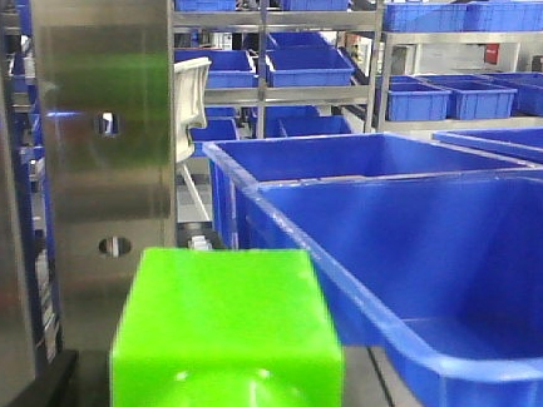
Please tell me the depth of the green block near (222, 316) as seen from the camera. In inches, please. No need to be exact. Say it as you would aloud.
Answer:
four inches
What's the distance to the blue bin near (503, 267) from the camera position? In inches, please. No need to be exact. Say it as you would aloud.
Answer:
twenty-eight inches
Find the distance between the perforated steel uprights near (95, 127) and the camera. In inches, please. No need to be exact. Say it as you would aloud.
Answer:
nine inches
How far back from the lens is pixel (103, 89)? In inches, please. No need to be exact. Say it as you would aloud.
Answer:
nine inches
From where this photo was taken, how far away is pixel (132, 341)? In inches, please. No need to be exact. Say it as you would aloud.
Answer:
three inches
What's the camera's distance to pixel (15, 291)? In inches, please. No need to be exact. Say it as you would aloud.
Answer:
nine inches
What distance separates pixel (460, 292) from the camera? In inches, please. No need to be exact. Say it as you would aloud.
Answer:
twenty-eight inches
